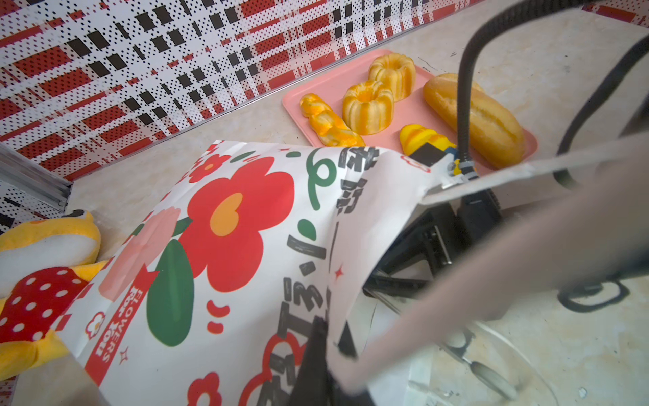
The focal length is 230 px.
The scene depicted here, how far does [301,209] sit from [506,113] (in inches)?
12.21

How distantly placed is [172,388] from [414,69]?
479 mm

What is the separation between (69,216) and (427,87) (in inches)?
22.88

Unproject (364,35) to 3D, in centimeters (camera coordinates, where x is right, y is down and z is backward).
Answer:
(9.1, -39.7, -58.4)

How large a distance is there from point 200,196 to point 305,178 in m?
0.09

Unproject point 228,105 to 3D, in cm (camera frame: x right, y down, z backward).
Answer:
(-24.2, -21.5, -54.3)

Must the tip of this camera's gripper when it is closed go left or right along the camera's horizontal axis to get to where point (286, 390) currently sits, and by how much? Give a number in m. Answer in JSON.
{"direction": "left", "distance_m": 0.018}

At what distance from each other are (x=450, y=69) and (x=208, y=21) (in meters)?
0.48

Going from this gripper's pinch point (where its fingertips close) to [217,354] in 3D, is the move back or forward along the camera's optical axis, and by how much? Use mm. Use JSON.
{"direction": "forward", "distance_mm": 18}

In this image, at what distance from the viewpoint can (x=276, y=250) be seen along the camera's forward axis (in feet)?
0.43

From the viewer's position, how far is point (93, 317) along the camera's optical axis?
0.464 ft

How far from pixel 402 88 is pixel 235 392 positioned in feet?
1.45

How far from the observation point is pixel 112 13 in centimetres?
36.5

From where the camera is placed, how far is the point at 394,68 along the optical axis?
41.8 centimetres

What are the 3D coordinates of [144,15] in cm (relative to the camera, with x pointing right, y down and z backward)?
(-31.4, -29.3, -38.3)

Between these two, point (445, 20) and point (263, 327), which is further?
point (445, 20)

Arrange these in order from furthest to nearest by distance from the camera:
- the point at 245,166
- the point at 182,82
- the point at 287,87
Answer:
the point at 287,87
the point at 182,82
the point at 245,166

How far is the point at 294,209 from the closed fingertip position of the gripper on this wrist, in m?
0.07

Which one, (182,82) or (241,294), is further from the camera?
(182,82)

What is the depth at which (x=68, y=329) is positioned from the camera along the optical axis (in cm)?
14.2

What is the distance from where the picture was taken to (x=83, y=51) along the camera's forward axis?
1.238 ft

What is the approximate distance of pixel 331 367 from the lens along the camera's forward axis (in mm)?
65

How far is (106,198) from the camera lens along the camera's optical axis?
41.3 cm

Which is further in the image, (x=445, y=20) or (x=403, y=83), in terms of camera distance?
(x=445, y=20)

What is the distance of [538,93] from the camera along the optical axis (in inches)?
14.91

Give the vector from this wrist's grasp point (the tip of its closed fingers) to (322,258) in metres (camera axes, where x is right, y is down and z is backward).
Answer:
(-0.003, -0.021, -0.031)

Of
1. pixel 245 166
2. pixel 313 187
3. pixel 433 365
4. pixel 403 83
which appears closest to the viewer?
pixel 313 187
